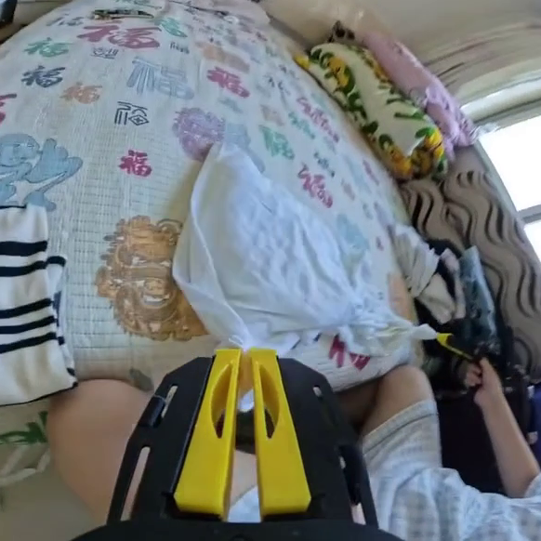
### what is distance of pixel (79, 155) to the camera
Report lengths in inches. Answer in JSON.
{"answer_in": 12.0}

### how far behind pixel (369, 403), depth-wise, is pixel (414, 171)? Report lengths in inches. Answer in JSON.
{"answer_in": 30.8}

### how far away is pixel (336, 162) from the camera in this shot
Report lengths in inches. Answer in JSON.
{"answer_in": 33.1}

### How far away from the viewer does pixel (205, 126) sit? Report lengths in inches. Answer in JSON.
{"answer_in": 19.4}

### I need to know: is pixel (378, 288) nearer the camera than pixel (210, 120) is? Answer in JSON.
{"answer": false}

